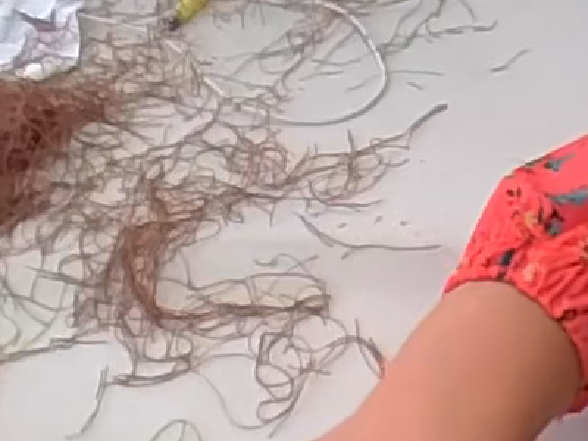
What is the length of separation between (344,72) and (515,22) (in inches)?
4.66

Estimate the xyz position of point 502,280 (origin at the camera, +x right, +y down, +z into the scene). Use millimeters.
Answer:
(72, 21, 301)

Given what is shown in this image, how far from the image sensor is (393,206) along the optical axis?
450 mm

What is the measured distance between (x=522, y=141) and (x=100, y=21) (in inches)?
11.88

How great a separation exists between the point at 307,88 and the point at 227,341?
18.6 cm

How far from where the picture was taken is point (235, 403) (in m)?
0.391

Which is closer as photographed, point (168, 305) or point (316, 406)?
point (316, 406)

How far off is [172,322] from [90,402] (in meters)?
0.052

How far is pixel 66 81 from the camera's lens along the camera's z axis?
55.2 centimetres

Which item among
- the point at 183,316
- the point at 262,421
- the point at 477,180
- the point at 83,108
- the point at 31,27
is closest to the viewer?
the point at 262,421

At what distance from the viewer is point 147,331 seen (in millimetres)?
422

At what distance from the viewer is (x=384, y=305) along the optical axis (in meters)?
0.413

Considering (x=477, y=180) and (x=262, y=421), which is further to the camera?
(x=477, y=180)

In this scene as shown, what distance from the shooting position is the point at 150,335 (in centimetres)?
42.1

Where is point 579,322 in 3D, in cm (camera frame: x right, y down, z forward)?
(9.6, 3.4, 29.0)

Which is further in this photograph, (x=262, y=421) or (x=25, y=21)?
(x=25, y=21)

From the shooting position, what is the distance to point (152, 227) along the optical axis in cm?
44.9

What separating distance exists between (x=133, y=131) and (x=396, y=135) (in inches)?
6.14

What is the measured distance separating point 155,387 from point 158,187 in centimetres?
12.2

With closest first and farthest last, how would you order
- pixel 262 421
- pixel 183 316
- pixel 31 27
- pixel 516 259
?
pixel 516 259
pixel 262 421
pixel 183 316
pixel 31 27

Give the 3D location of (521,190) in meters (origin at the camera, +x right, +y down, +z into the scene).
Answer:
(0.085, -0.011, 0.321)

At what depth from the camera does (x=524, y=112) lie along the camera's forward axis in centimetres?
50.2

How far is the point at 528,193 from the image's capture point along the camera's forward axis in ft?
1.035
